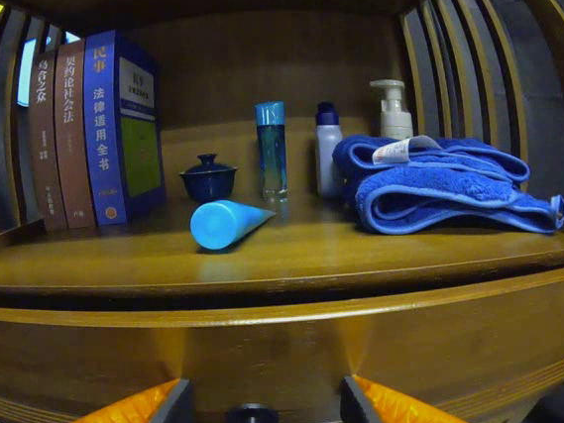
What's the difference between how far the spot at column 33, row 140 is and how far the spot at column 28, row 380 is from the camera?
(a) 32.1 cm
(b) 18.9 cm
Answer:
b
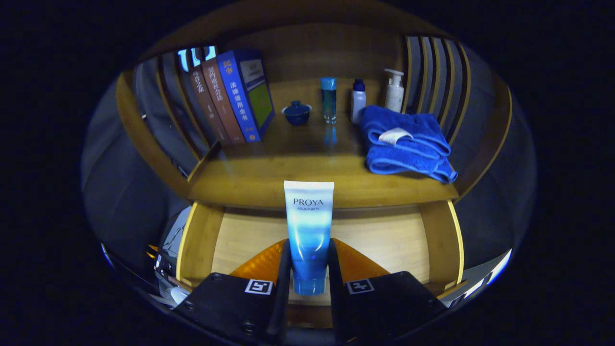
What's the difference between how far the spot at column 352, row 216 is and how far the spot at column 350, row 208 is from the camera?
(a) 10.7 cm
(b) 18.4 cm
(c) 54.5 cm
(d) 31.7 cm
Answer:
a
